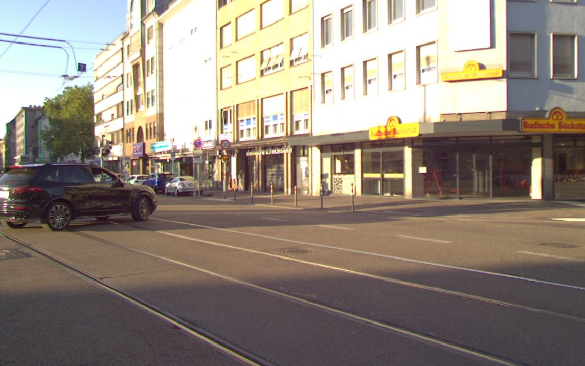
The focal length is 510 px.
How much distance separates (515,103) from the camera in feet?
66.9

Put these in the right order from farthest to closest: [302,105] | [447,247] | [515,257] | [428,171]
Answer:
[302,105] > [428,171] > [447,247] > [515,257]

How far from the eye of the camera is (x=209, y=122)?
4377 centimetres

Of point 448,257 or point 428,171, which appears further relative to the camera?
point 428,171

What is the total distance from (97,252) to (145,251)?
2.83 ft

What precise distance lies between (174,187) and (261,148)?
21.6ft

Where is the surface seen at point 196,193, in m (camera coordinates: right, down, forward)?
(-6.48, 0.65, 34.36)

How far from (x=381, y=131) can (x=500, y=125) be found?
198 inches

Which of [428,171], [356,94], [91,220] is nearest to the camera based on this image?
[91,220]

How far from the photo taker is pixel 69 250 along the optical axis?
32.3ft

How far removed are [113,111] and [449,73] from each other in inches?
2137

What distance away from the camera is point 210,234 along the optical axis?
1256 centimetres

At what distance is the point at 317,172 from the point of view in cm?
2887

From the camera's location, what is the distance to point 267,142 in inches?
1280

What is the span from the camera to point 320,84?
28462 mm

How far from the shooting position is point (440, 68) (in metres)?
21.1

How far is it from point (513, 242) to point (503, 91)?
457 inches

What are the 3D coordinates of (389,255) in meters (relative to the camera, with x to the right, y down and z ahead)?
(1.71, 1.23, 9.00)

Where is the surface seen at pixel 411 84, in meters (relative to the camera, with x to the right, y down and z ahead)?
(5.29, -4.28, 22.61)

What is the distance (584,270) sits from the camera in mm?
7357

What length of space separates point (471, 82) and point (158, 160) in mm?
34308

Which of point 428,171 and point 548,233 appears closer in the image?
point 548,233

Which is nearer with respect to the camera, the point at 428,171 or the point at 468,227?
the point at 468,227
